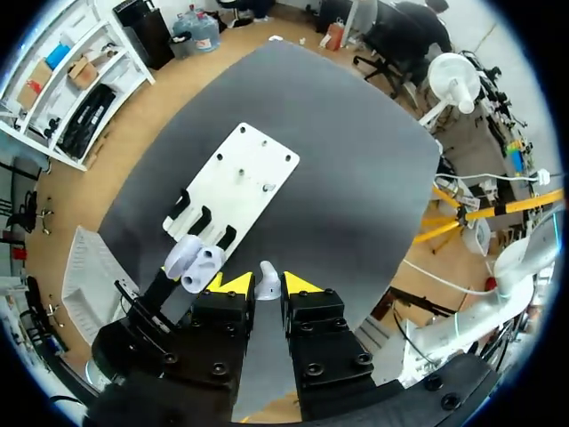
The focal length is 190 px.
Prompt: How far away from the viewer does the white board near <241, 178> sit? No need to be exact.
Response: From where the picture was taken, the white board near <241, 178> is about 0.38 metres away.

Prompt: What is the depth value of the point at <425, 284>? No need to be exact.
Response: The estimated depth of the point at <425, 284> from the camera is 1.08 metres.

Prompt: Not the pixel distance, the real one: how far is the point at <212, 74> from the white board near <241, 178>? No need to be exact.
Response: The distance separating the point at <212, 74> and the white board near <241, 178> is roughly 1.53 metres.

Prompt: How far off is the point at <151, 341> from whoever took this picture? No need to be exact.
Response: Along the camera's viewing axis, the point at <151, 341> is 0.13 metres out.

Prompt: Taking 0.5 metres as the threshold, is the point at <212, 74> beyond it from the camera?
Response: Yes

